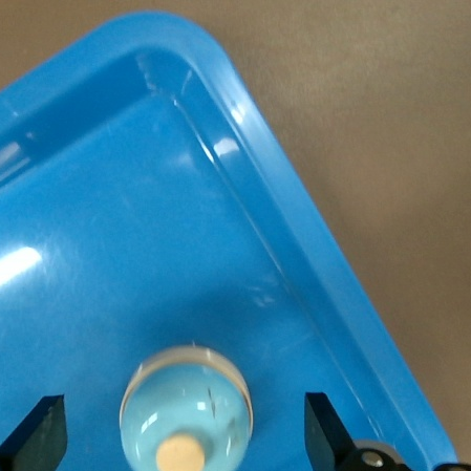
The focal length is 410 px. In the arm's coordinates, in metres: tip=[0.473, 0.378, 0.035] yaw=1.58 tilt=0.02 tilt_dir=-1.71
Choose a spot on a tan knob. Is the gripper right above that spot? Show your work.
Tan knob: pixel (180, 455)
Where the gripper would land: (187, 387)
Offset right in the picture ≈ -0.002 m
Offset up in the picture ≈ -0.027 m
Picture right, in the arm's axes = (cos(yaw), sin(yaw)) = (cos(1.58), sin(1.58)) = (-0.009, 1.000)
Picture up, in the arm's axes = (-sin(yaw), cos(yaw)) = (-1.000, -0.009)
Move = offset right * picture right + offset up * picture up = -0.002 * (-0.009, 1.000) + (-0.027) * (-1.000, -0.009) = (0.027, -0.002) m
Goal = tip + move = (0.473, 0.378) + (0.027, -0.002) = (0.500, 0.376) m
Distance to move = sqrt(0.027^2 + (-0.002)^2) = 0.027 m
Lined up (within 0.02 m)? 0.027 >= 0.02, so no
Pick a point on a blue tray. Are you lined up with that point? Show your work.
Blue tray: pixel (112, 214)
Where the gripper would land: (187, 387)
Offset right in the picture ≈ -0.035 m
Offset up in the picture ≈ 0.074 m
Picture right, in the arm's axes = (cos(yaw), sin(yaw)) = (cos(1.58), sin(1.58)) = (-0.009, 1.000)
Picture up, in the arm's axes = (-sin(yaw), cos(yaw)) = (-1.000, -0.009)
Move = offset right * picture right + offset up * picture up = -0.035 * (-0.009, 1.000) + 0.074 * (-1.000, -0.009) = (-0.074, -0.036) m
Goal = tip + move = (0.473, 0.378) + (-0.074, -0.036) = (0.399, 0.342) m
Distance to move = sqrt((-0.074)^2 + (-0.036)^2) = 0.082 m
Lined up (within 0.02 m)? 0.082 >= 0.02, so no
